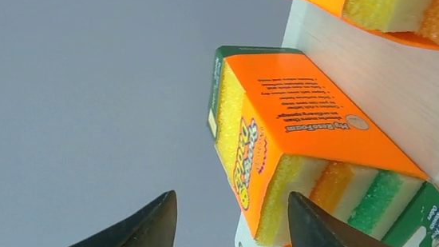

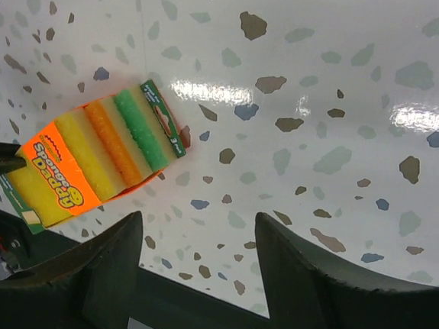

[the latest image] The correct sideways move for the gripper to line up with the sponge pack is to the left.
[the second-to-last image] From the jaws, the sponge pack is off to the right as seen in the photo.
